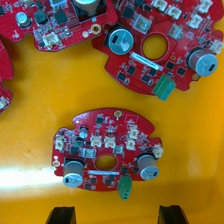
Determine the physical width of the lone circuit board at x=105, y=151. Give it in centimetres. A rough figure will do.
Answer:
I'd put it at 9 centimeters.
